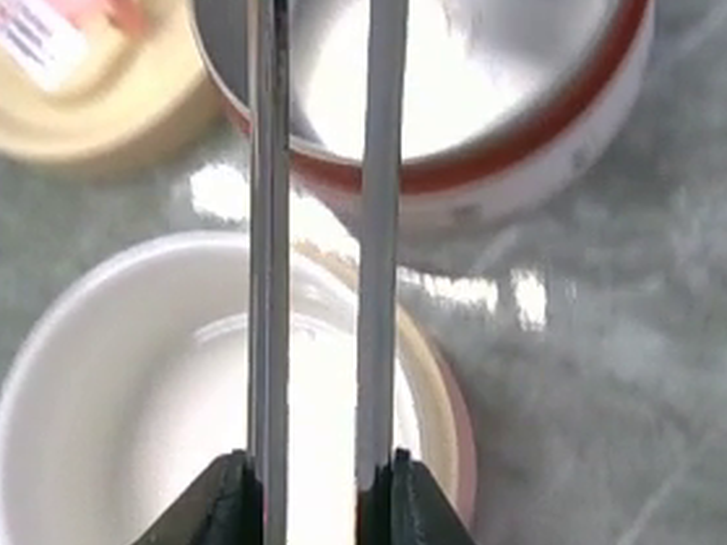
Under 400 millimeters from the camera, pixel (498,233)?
Yes.
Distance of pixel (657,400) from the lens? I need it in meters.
In camera coordinates, pixel (657,400) has a depth of 0.261 meters.
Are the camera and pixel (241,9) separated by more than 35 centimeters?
No.
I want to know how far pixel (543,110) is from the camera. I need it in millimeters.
The range from the camera to pixel (543,110) is 233 millimeters.
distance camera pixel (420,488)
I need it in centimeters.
The range from the camera to pixel (420,488) is 12.7 centimeters.
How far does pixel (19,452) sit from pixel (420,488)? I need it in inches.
Straight-line distance, pixel (420,488) to pixel (19,452): 6.2 inches.
